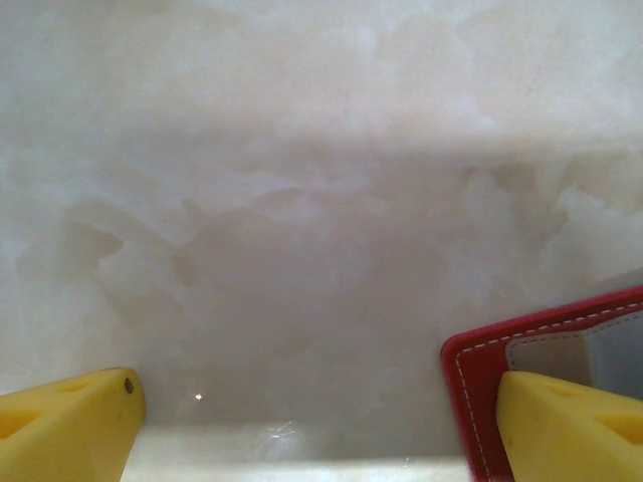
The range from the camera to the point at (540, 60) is 3.4in.
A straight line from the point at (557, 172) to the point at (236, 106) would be 2.9in long.
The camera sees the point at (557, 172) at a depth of 3.5in.
